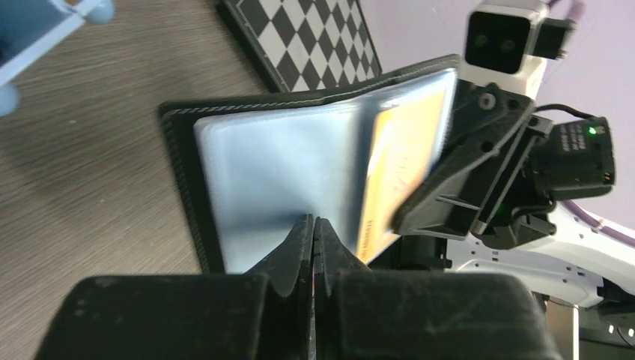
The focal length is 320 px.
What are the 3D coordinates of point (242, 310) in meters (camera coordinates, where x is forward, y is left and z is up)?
(0.032, 0.007, -0.013)

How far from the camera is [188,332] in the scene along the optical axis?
30 millimetres

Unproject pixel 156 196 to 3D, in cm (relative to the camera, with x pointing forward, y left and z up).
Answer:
(24.8, 12.4, -1.2)

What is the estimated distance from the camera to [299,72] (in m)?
0.392

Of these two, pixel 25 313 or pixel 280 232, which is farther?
pixel 25 313

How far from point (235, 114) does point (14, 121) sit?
0.506ft

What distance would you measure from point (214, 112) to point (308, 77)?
320mm

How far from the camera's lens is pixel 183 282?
0.111 ft

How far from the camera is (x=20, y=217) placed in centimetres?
17.8

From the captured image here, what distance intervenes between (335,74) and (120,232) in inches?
14.01

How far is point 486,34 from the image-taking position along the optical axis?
0.722ft

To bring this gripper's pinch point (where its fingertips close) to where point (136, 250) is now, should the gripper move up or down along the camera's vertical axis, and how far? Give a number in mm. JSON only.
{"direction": "down", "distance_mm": 32}

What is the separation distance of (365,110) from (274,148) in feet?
0.128

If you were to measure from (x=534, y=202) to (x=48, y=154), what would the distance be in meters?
0.364

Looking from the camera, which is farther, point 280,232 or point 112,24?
point 112,24

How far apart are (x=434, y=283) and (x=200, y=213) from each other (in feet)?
0.341

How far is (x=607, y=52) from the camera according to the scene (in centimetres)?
53.4

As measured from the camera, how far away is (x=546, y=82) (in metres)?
0.587

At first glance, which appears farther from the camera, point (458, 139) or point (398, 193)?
point (458, 139)

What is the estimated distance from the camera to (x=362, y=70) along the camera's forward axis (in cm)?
56.6

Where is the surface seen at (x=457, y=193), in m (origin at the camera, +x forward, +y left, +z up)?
(0.219, -0.095, -0.008)

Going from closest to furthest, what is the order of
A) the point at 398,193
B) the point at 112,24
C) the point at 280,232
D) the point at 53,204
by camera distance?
1. the point at 280,232
2. the point at 398,193
3. the point at 53,204
4. the point at 112,24

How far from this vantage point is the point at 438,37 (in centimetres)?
62.2

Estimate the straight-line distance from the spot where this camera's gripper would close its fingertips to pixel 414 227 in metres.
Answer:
0.070

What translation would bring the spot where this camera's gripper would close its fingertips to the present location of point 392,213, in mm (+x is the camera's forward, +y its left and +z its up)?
(22, -43, 1)

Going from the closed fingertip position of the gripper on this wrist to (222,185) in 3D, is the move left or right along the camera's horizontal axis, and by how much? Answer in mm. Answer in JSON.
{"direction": "left", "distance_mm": 32}

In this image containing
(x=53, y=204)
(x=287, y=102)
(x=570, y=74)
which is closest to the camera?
(x=287, y=102)
